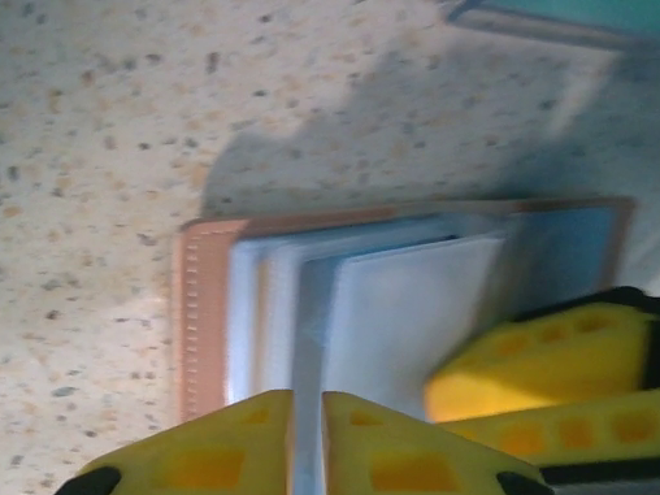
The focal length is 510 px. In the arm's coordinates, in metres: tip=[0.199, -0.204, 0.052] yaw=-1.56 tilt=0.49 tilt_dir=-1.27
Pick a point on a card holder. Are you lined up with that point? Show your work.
Card holder: at (207, 313)
Spot straight below the gripper: (235, 323)
Offset right in the image ≈ -0.006 m
Offset up in the image ≈ 0.002 m
Image right, in the arm's axes = (cos(yaw), sin(yaw)) = (cos(-1.56), sin(-1.56)) = (0.011, -1.000)
Image up, in the arm's axes = (-sin(yaw), cos(yaw)) = (1.000, 0.011)
Move = offset right × image right + offset up × image up = -0.006 × (0.011, -1.000) + 0.002 × (1.000, 0.011) = (0.002, 0.006) m
Target = tip + move = (0.199, -0.204) + (0.002, 0.006) = (0.201, -0.198) m
Distance to move = √(0.002² + 0.006²) = 0.006 m
Lined up (within 0.02 m)? 0.006 < 0.02, so yes
